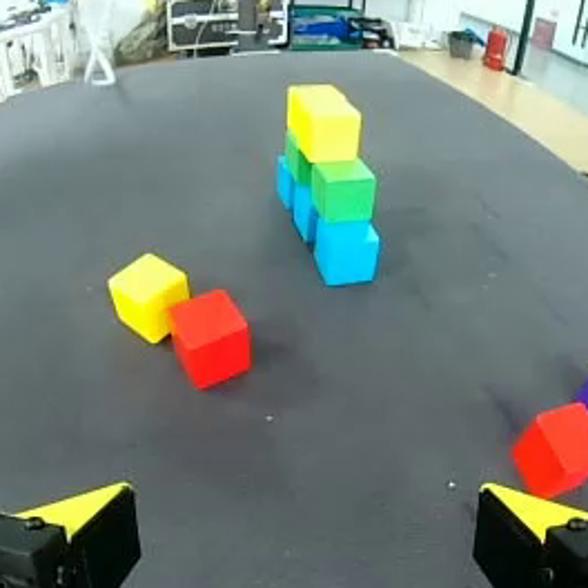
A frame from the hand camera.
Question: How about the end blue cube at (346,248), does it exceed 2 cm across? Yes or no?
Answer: Yes.

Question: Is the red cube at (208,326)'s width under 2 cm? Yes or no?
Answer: No.

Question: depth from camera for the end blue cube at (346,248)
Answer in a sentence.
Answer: I'd say 26.5 cm.

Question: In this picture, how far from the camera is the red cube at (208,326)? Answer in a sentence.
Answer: The depth is 20.7 cm.

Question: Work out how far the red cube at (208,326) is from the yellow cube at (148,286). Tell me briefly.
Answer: Around 4.3 cm.

